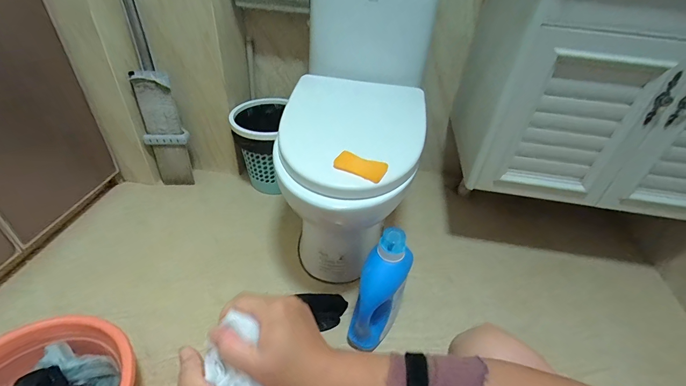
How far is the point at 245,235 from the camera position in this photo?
0.99m

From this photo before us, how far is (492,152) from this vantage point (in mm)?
821

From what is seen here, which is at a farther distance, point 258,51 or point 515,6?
point 258,51

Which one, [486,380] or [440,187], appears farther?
[440,187]

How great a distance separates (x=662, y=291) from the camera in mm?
950

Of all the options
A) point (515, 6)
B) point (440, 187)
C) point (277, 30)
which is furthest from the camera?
point (440, 187)

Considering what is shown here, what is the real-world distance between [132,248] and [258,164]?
1.474 feet

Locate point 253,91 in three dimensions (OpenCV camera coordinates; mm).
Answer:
(-334, -378, 1216)

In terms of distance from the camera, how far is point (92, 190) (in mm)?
1102

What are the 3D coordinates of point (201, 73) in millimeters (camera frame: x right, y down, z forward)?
(-449, -380, 1037)

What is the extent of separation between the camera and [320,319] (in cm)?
82.0

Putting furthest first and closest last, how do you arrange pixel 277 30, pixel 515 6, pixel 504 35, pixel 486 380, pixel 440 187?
pixel 440 187, pixel 277 30, pixel 504 35, pixel 515 6, pixel 486 380

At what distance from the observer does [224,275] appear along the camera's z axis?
36.18 inches

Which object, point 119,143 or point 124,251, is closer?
point 124,251

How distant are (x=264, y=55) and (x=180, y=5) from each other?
325mm

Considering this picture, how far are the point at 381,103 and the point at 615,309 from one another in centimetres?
93.9

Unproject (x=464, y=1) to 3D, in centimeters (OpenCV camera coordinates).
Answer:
(37.0, -58.3, 99.1)

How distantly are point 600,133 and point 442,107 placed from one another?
1.772 ft

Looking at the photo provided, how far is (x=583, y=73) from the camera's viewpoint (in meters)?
0.69

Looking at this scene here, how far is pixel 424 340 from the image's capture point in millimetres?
831

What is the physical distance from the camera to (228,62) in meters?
1.05

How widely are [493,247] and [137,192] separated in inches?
48.20

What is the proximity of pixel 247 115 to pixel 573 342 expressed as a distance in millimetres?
1262
